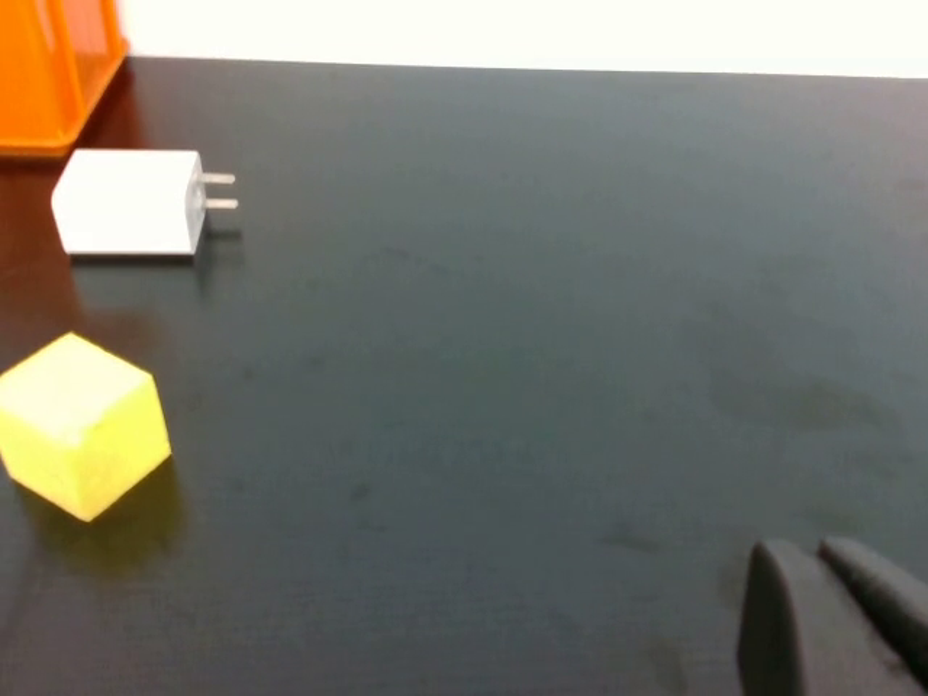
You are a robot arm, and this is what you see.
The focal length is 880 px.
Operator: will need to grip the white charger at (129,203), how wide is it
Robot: Roughly 5 cm.
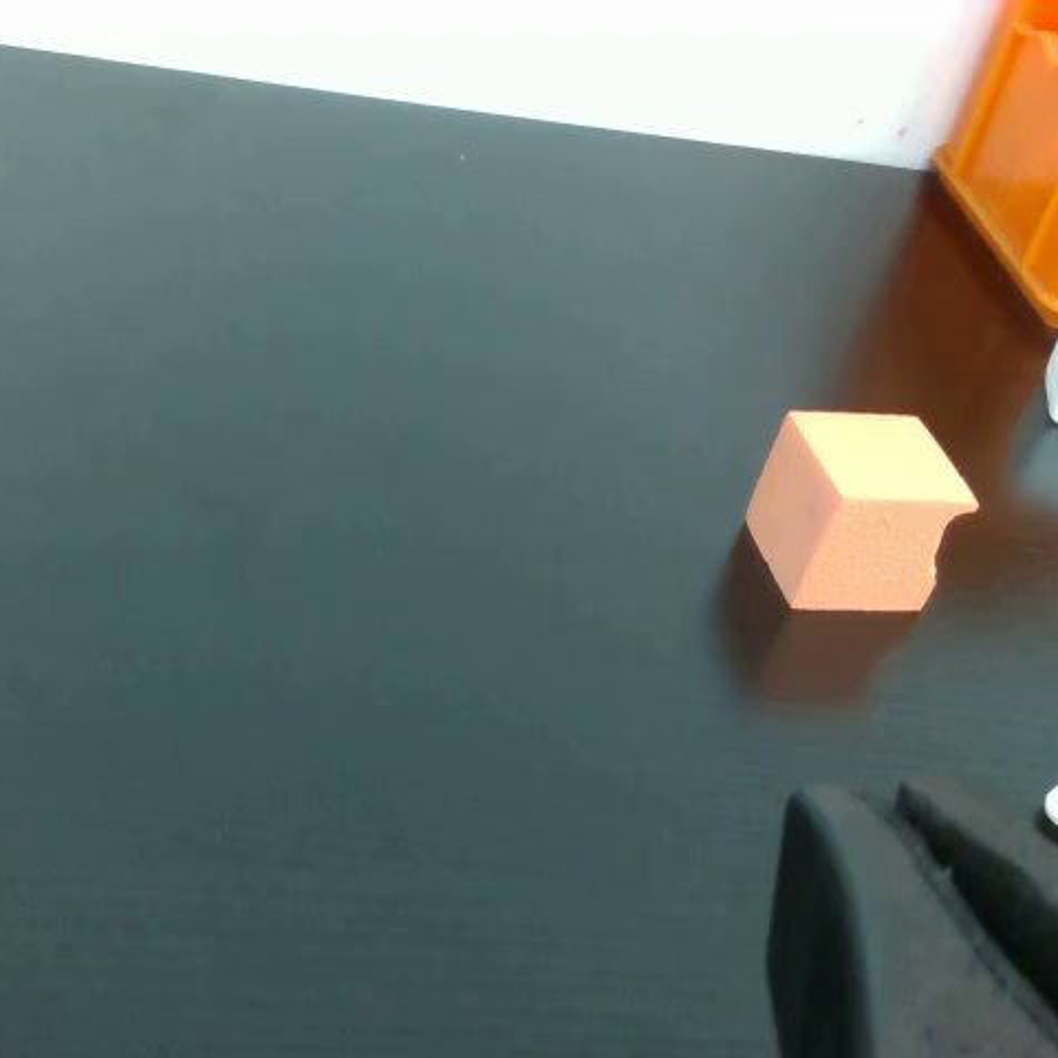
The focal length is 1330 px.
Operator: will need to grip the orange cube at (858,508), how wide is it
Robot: Roughly 5 cm.
